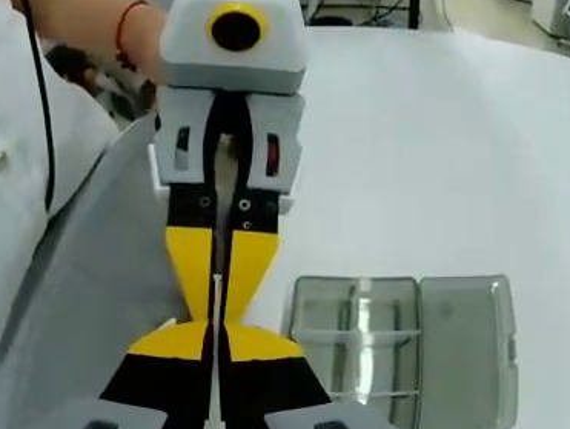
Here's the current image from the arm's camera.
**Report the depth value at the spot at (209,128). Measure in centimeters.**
16.5

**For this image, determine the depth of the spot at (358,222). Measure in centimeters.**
38.1

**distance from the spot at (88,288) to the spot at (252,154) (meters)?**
0.190

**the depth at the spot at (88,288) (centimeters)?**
23.3

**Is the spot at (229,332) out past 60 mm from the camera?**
yes

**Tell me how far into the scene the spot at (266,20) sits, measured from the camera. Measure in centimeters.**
12.6

